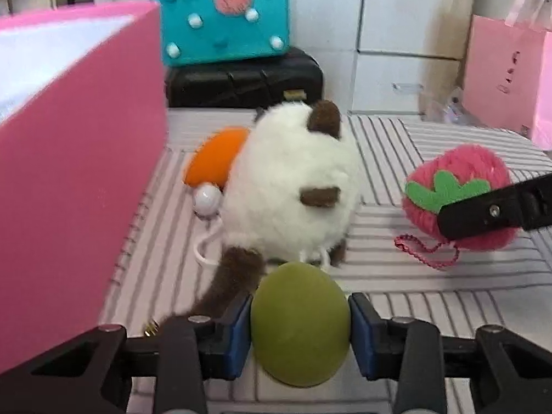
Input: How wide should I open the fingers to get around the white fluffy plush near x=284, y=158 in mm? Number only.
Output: 64
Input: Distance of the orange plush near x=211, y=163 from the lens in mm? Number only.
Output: 242
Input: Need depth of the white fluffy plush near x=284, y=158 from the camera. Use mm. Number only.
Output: 188
